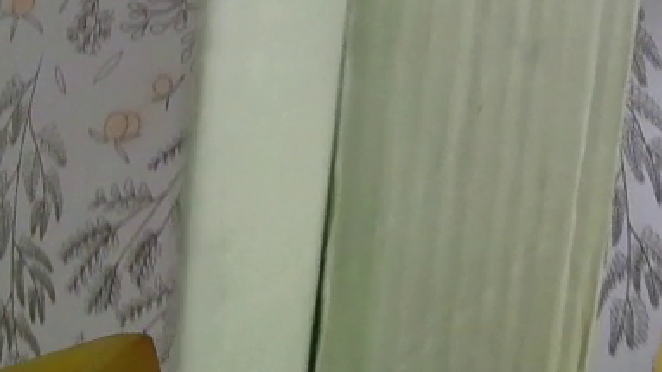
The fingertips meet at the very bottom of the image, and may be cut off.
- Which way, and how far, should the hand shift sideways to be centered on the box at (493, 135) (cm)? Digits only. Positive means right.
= +0.9
